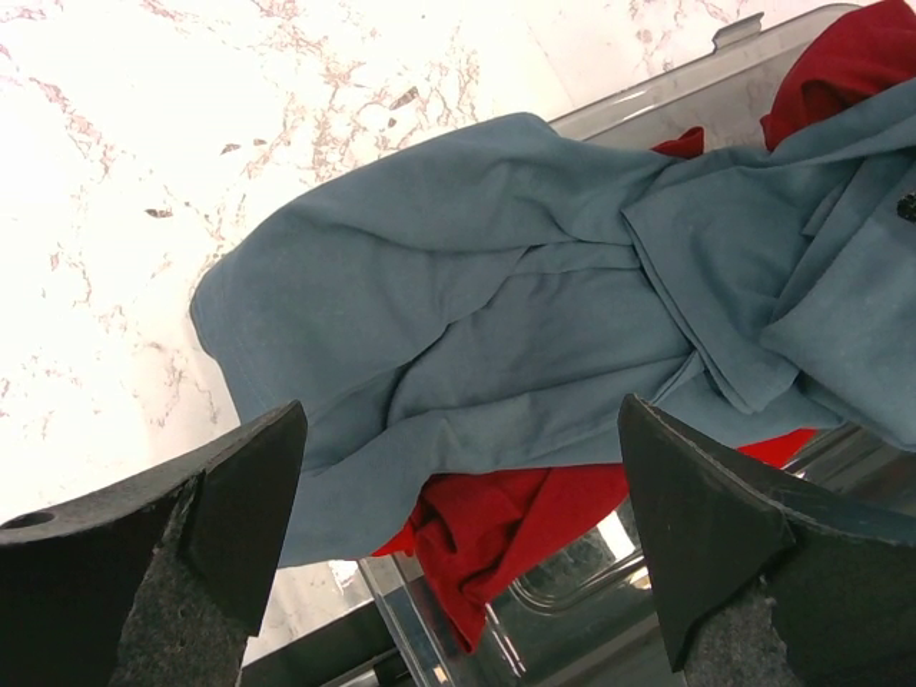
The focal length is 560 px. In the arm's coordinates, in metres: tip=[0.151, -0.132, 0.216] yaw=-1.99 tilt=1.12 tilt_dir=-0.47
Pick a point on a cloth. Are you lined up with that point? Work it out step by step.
Cloth: pixel (460, 304)
Going straight down, the gripper lands at: (437, 448)
Gap right in the image ≈ 0.013 m
Gap up in the image ≈ 0.084 m
Image right, in the arm's axes = (cos(yaw), sin(yaw)) = (cos(-1.99), sin(-1.99)) = (-0.407, -0.913)
Image up, in the arm's axes = (-sin(yaw), cos(yaw)) = (0.913, -0.407)
Move = gap right × image right + gap up × image up = 0.013 × (-0.407, -0.913) + 0.084 × (0.913, -0.407) = (0.071, -0.046) m
Target = tip + move = (0.151, -0.132) + (0.071, -0.046) = (0.222, -0.178) m
Distance to move = √(0.071² + (-0.046)²) = 0.085 m
Lined up (within 0.02 m)? 0.085 ≥ 0.02, so no
